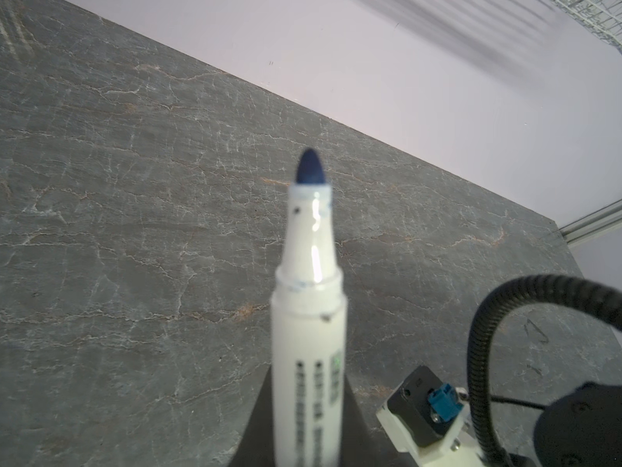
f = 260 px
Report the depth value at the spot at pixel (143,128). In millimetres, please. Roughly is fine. Roughly 315 mm from the viewpoint.
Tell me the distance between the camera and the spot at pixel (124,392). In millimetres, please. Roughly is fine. 197 mm.
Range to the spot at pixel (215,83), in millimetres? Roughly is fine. Roughly 408 mm from the viewpoint.
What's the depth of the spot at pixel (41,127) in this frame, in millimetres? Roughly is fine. Depth: 265 mm.
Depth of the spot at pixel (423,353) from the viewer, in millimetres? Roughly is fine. Roughly 325 mm from the viewpoint.
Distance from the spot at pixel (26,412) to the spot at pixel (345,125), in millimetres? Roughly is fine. I get 516 mm.
